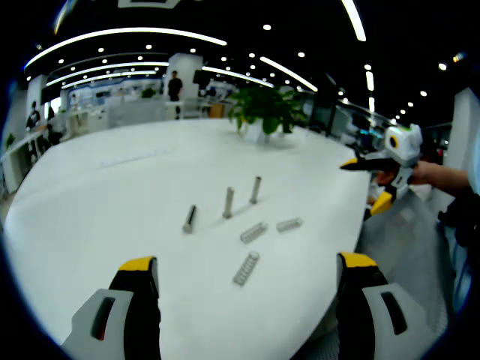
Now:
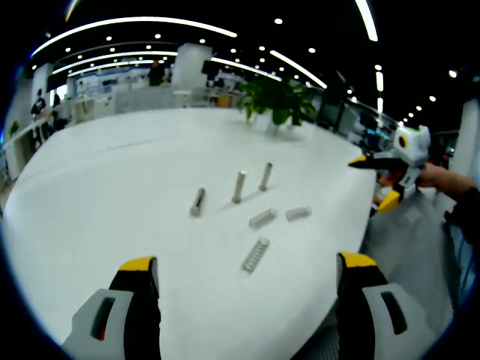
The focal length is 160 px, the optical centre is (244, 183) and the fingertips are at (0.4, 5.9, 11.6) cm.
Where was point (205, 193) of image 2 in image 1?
[197, 210]
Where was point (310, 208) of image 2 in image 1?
[300, 219]
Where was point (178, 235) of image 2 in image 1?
[172, 252]
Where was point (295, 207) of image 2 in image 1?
[285, 219]
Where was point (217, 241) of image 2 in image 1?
[209, 256]
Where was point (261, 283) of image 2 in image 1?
[254, 295]
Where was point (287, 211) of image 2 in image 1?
[278, 223]
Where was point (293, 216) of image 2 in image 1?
[284, 227]
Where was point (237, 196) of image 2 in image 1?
[227, 211]
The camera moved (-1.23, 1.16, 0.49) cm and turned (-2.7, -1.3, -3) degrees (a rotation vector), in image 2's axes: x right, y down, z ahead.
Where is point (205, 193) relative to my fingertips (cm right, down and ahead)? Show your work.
Same point in image 1: (197, 210)
Lens distortion: small
Without the rotation = (197, 210) rotated by (2.7, 1.3, 3) degrees = (200, 200)
Disparity in y = 200 - 193 = 7 px, too small to triangulate
Depth by eye: about 27.7 cm
Right of the camera: about -6.9 cm
Down from the camera: about 1.7 cm
From the fingertips = (right, down, depth) - fingertips = (-6.9, 1.7, 27.7) - (0.4, 5.9, 11.6) = (-7.3, -4.2, 16.1) cm
Between the fingers? no
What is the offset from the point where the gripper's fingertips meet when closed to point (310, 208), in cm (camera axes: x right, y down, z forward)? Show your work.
Same point in image 1: (300, 219)
Lens distortion: small
Without the rotation = (300, 219) rotated by (2.7, 1.3, 3) degrees = (302, 214)
Disparity in x = 302 - 310 = -8 px, too small to triangulate
Depth by eye: about 28.5 cm
Right of the camera: about 12.5 cm
Down from the camera: about 4.8 cm
From the fingertips = (right, down, depth) - fingertips = (12.5, 4.8, 28.5) - (0.4, 5.9, 11.6) = (12.1, -1.1, 16.9) cm
Between the fingers? no
